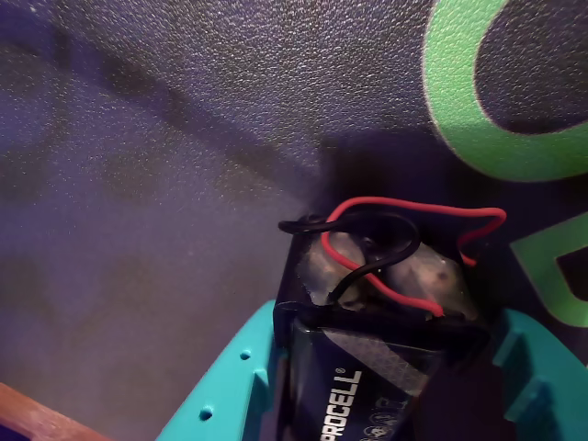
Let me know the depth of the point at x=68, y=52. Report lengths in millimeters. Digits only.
110
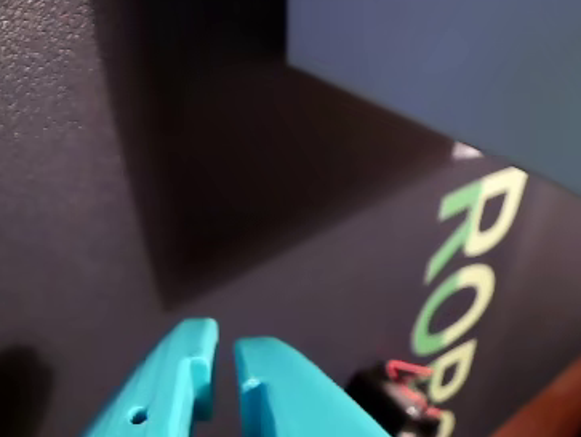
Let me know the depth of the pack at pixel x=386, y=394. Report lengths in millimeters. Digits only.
219
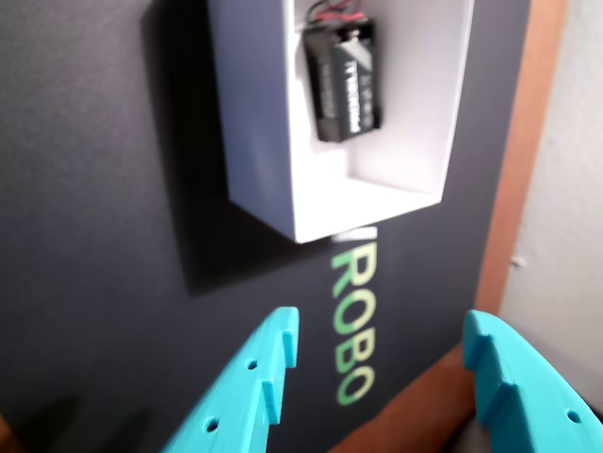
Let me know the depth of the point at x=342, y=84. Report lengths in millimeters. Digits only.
228
